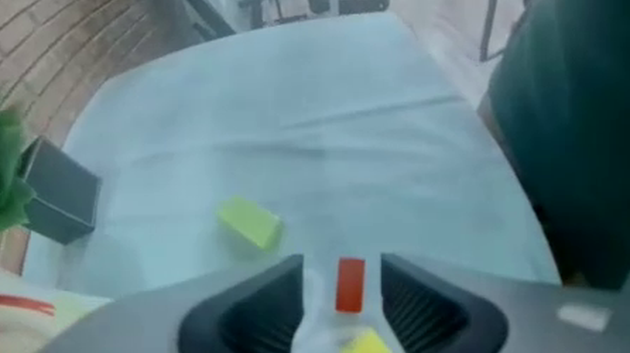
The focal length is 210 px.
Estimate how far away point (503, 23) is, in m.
1.968
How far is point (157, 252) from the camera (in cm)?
18.1
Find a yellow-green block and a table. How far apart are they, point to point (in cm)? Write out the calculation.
Yellow-green block: pixel (247, 223), depth ≈ 18.2 cm
Table: pixel (295, 120), depth ≈ 26.7 cm
Offset across the image ≈ 11.1 cm
Depth offset = 26.7 − 18.2 = 8.5 cm
Distance = √(offset across the image² + depth offset²) = √(11.1² + 8.5²) = 14.0 cm
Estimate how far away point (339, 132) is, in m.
0.252
